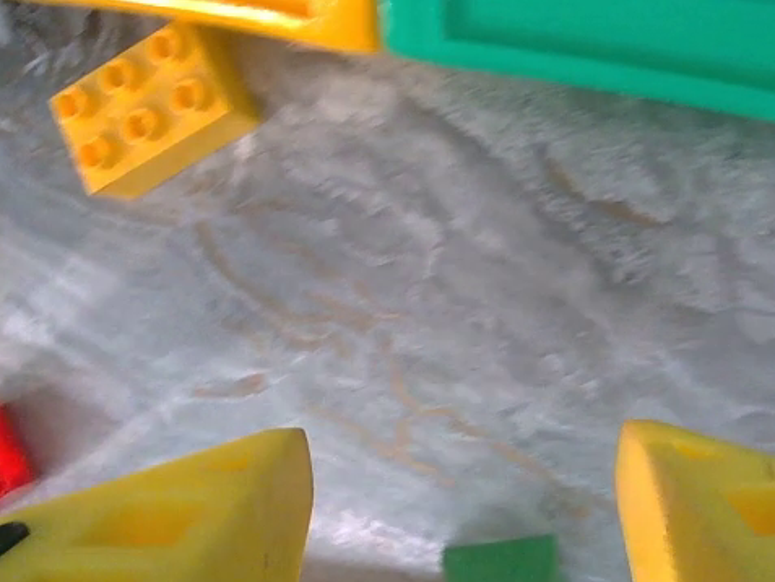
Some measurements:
Operator: If a reach ended at the green lego at x=502, y=574 instead of the yellow lego at x=148, y=109, which way must the arm go to fix it, right or left?
Robot: left
Operator: Which direction, left or right as seen by the camera, moves the yellow lego at x=148, y=109 horizontally farther from the green lego at x=502, y=574?
Robot: left
